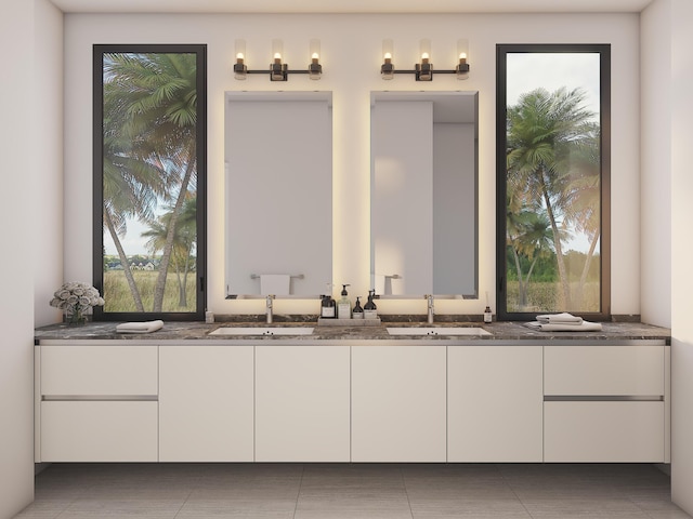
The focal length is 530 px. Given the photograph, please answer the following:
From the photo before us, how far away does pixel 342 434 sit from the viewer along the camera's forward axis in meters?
2.88

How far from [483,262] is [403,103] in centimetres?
117

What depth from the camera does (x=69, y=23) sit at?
3.52 meters

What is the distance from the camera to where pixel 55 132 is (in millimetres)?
3443

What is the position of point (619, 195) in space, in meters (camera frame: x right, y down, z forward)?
(1.80, -0.42, 3.50)

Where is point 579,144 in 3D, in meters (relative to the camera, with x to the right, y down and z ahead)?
(1.54, -0.76, 3.52)

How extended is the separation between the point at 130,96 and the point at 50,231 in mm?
1024

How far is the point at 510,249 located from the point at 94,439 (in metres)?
2.74

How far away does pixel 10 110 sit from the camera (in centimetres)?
269

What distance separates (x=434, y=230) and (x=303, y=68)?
1372 millimetres

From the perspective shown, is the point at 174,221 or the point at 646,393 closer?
the point at 646,393

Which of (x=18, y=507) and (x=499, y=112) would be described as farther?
(x=499, y=112)

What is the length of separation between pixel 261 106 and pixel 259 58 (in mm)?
323

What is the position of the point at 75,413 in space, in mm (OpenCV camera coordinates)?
(-1461, 831, 2865)

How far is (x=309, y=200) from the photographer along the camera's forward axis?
3475 millimetres

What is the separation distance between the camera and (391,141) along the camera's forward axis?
3467mm

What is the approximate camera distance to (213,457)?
2.89 m

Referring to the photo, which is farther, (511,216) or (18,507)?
(511,216)

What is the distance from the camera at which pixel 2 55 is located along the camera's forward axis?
263cm

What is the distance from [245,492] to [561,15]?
3.56 meters

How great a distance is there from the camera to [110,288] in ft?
11.6
